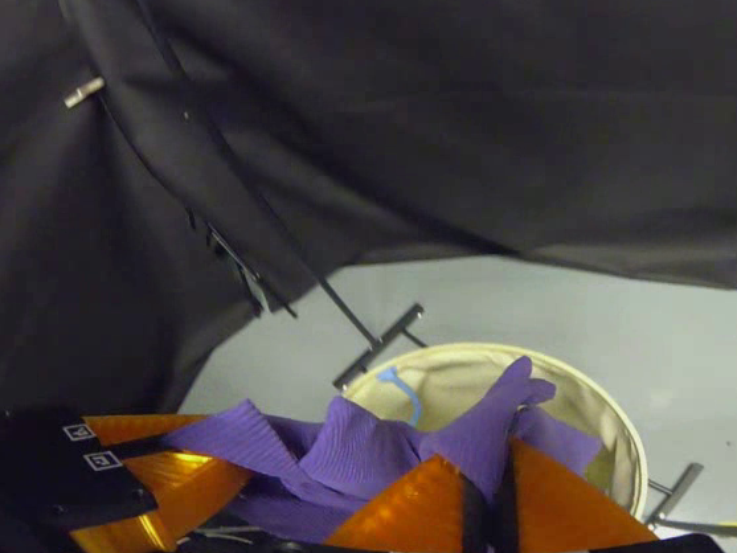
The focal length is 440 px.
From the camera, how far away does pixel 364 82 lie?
2.331 ft

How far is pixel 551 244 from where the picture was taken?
3.303 ft

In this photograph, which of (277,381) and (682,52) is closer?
(682,52)

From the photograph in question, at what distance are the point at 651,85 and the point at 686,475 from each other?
942mm

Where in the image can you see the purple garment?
(376, 451)

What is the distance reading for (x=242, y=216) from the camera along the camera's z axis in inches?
45.03

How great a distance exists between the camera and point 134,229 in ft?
3.68

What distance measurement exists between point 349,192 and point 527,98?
0.53m

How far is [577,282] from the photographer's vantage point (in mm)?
1042

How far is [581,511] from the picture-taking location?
0.273 ft

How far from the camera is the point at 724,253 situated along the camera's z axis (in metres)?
0.80

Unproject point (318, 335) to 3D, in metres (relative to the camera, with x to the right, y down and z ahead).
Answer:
(-0.159, 0.202, 1.280)

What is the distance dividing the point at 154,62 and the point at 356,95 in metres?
0.51

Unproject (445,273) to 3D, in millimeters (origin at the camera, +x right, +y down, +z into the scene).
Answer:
(225, -10, 1226)

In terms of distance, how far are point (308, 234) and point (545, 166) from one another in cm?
68.3

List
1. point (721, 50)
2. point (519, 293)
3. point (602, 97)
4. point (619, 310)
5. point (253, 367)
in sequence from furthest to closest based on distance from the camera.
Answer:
point (253, 367) → point (519, 293) → point (619, 310) → point (602, 97) → point (721, 50)

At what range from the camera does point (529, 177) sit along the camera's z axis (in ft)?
2.64

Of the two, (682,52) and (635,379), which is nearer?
(682,52)
